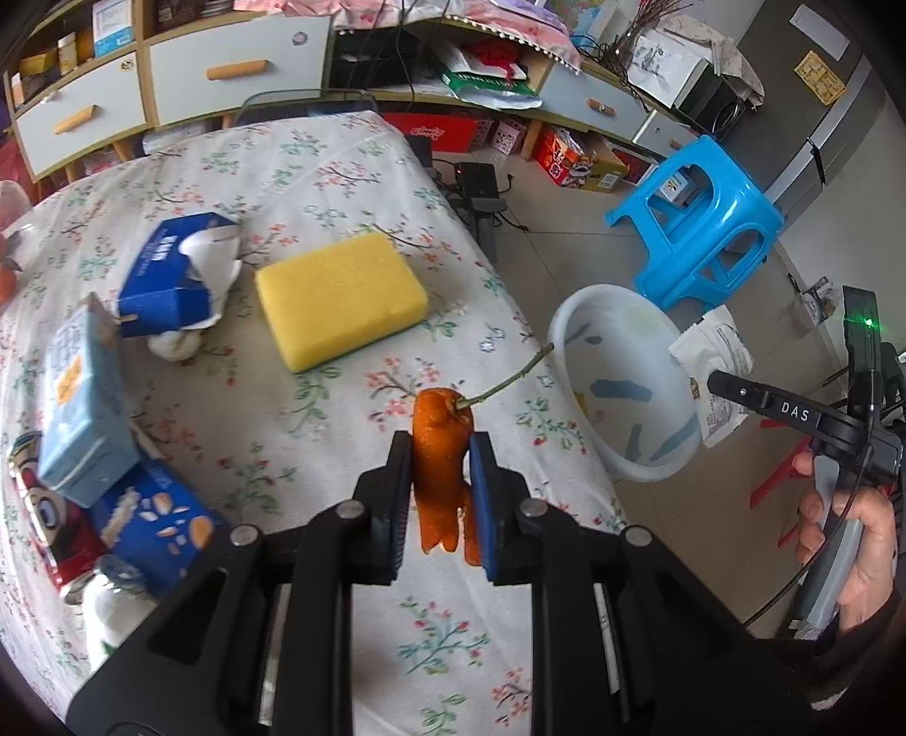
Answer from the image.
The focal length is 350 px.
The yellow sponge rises 1.2 inches from the table.
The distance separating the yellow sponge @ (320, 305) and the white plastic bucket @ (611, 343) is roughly 13.1 inches.
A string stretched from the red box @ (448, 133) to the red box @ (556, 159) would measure 14.1 inches.
